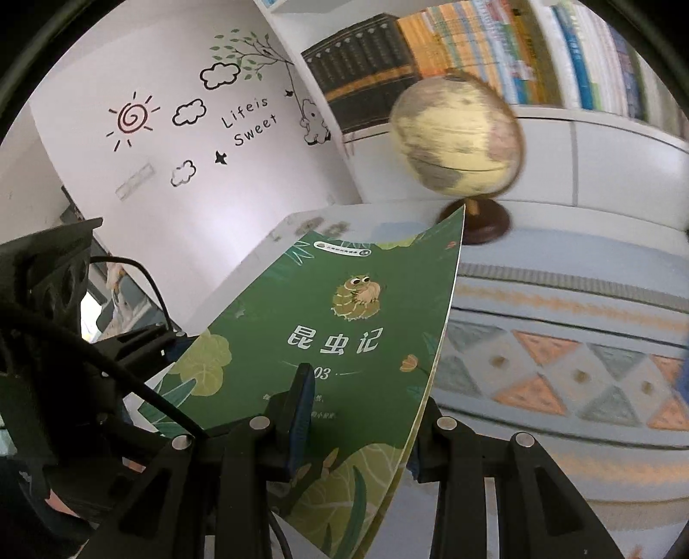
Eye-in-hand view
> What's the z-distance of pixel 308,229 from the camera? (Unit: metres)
0.668 m
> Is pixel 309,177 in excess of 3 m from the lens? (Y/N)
N
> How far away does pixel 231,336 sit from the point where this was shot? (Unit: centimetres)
17.4 cm
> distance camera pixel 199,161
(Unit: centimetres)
120.0 cm
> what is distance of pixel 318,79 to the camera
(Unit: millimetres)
419 mm
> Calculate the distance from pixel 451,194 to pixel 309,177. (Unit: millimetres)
1796 mm
